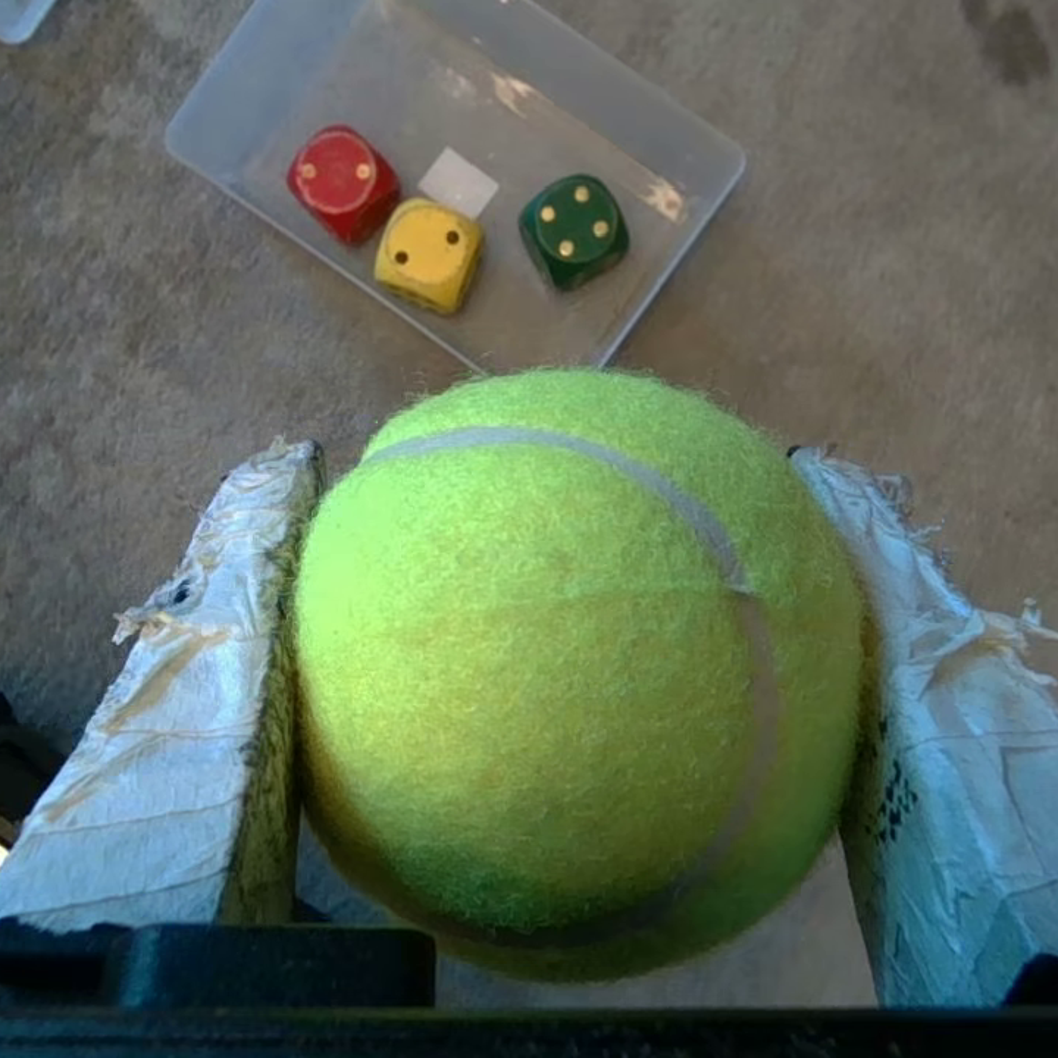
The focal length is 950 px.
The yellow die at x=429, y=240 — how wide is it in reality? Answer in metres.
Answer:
Just about 0.054 metres.
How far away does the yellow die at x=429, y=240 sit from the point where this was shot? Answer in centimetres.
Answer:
Approximately 52.3 centimetres.
